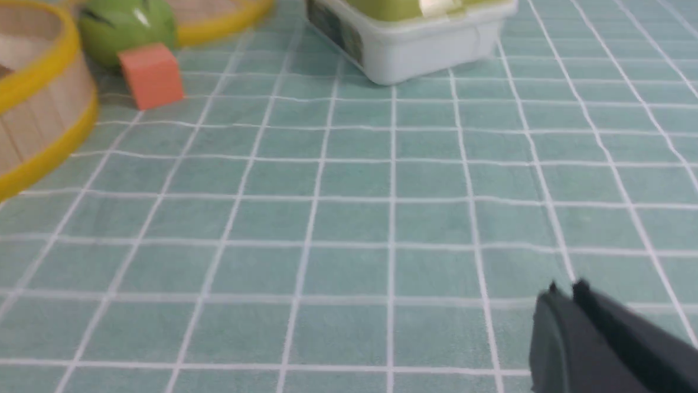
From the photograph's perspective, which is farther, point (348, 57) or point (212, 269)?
point (348, 57)

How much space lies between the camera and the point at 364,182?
34.4cm

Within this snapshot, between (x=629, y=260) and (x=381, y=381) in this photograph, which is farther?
(x=629, y=260)

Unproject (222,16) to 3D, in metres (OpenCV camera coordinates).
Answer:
(-0.122, -0.174, 0.523)

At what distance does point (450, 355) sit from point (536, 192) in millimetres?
135

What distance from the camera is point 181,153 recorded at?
1.226ft

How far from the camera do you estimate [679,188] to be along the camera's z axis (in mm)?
334

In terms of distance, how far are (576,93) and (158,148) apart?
0.323m

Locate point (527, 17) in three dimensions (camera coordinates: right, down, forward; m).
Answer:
(0.180, -0.181, 0.543)

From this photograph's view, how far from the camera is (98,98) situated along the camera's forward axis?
434mm

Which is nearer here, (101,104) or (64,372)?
(64,372)

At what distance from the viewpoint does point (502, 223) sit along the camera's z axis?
1.022 ft

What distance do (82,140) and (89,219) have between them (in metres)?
0.089

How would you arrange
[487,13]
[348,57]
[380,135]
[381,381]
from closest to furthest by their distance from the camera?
[381,381], [380,135], [487,13], [348,57]

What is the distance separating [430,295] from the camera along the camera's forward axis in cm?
27.1

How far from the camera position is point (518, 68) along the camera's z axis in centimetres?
46.0

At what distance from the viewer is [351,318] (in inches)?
10.31

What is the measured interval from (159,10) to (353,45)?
160 millimetres

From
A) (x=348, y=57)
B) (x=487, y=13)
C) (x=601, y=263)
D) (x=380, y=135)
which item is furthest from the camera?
(x=348, y=57)

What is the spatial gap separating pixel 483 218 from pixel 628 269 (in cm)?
8.0

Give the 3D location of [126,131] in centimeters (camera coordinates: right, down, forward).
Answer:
(-16.3, -4.7, 39.6)

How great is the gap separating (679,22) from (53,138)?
0.566m

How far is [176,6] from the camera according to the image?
54.3 cm
